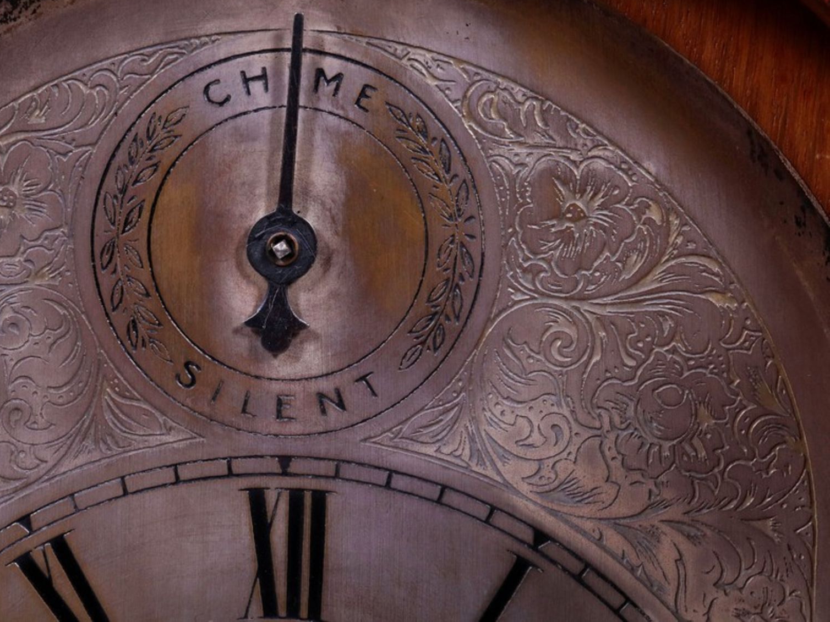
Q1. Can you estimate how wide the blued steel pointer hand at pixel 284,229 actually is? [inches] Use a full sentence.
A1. The true width of the blued steel pointer hand at pixel 284,229 is 0.3 inches.

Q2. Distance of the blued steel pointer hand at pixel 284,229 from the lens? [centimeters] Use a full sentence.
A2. From where the picture was taken, the blued steel pointer hand at pixel 284,229 is about 23.2 centimeters away.

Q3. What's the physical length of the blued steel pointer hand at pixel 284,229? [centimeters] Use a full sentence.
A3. The object referred to as the blued steel pointer hand at pixel 284,229 is roughly 4.3 centimeters long.

